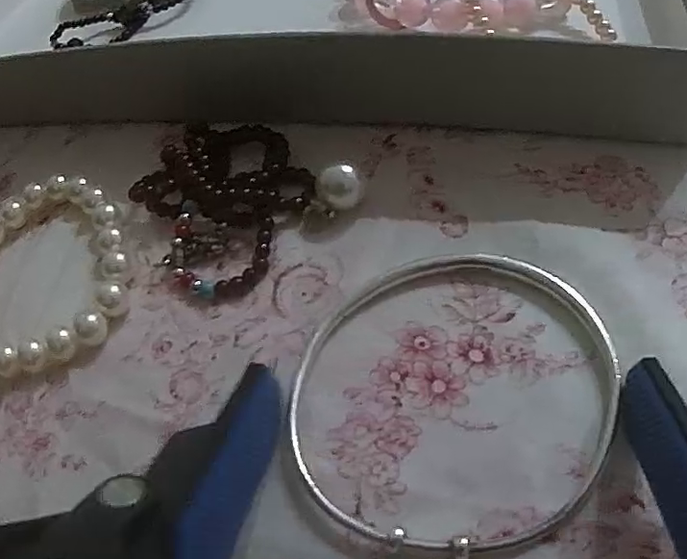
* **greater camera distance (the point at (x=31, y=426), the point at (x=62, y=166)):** The point at (x=62, y=166)
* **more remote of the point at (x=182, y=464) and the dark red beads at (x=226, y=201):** The dark red beads at (x=226, y=201)
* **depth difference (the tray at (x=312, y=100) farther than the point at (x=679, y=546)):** 0.090 metres
